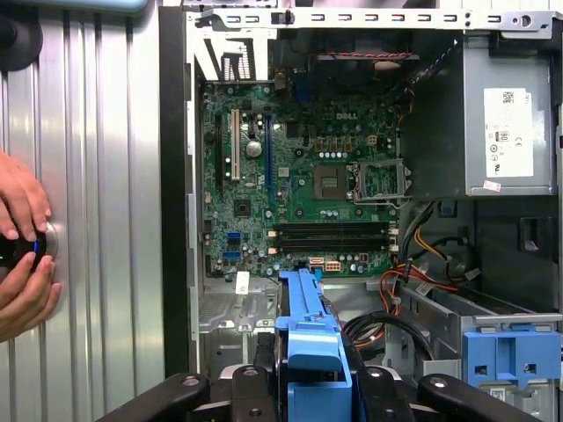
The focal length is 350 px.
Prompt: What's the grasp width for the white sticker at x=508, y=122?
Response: The real-world width of the white sticker at x=508, y=122 is close to 4.3 cm.

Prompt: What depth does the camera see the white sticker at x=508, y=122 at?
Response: In camera coordinates, the white sticker at x=508, y=122 has a depth of 30.2 cm.

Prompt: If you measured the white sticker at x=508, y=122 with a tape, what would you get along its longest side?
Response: The physical length of the white sticker at x=508, y=122 comes to roughly 7.7 cm.

